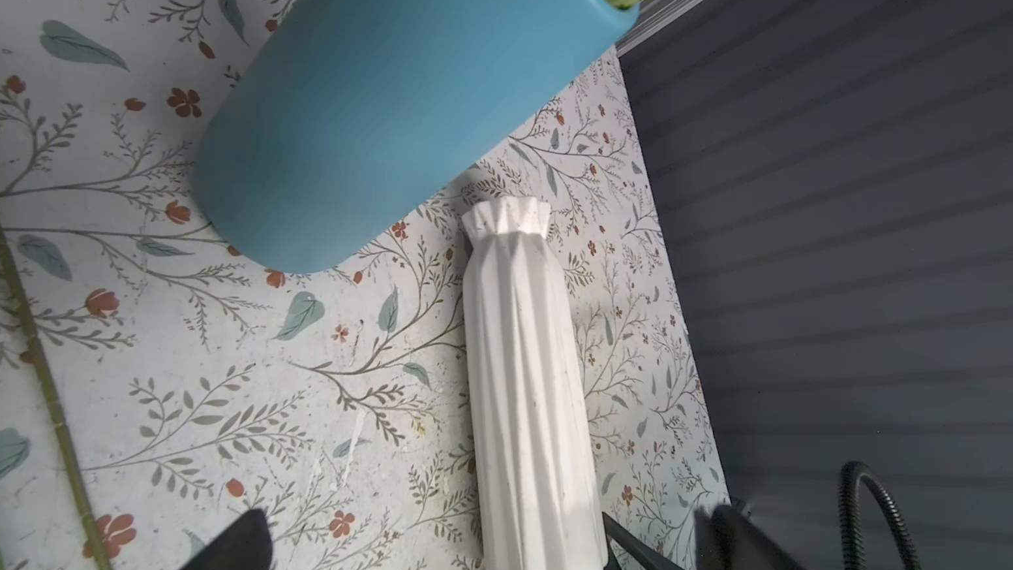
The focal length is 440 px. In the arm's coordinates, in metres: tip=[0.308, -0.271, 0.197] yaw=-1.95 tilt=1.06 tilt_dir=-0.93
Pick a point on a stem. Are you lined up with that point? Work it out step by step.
Stem: pixel (88, 529)
Spot straight below the gripper: (231, 498)
Error right in the image ≈ -0.053 m
Error up in the image ≈ -0.008 m
Image right, in the arm's axes = (cos(yaw), sin(yaw)) = (cos(-1.95), sin(-1.95)) = (-0.370, -0.929)
Image up, in the arm's axes = (-sin(yaw), cos(yaw)) = (0.929, -0.370)
Move = error right × image right + error up × image up = -0.053 × (-0.370, -0.929) + (-0.008) × (0.929, -0.370) = (0.012, 0.052) m
Goal = tip + move = (0.308, -0.271) + (0.012, 0.052) = (0.320, -0.219) m
Length of the move = √(0.012² + 0.052²) = 0.053 m
Lined up (within 0.02 m)? 0.053 ≥ 0.02, so no
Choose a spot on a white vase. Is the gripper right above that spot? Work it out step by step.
White vase: pixel (544, 545)
Spot straight below the gripper: (231, 498)
Error right in the image ≈ 0.161 m
Error up in the image ≈ -0.028 m
Image right, in the arm's axes = (cos(yaw), sin(yaw)) = (cos(-1.95), sin(-1.95)) = (-0.370, -0.929)
Image up, in the arm's axes = (-sin(yaw), cos(yaw)) = (0.929, -0.370)
Move = error right × image right + error up × image up = 0.161 × (-0.370, -0.929) + (-0.028) × (0.929, -0.370) = (-0.086, -0.139) m
Goal = tip + move = (0.308, -0.271) + (-0.086, -0.139) = (0.222, -0.410) m
Length of the move = √((-0.086)² + (-0.139)²) = 0.163 m
Lined up (within 0.02 m)? 0.163 ≥ 0.02, so no
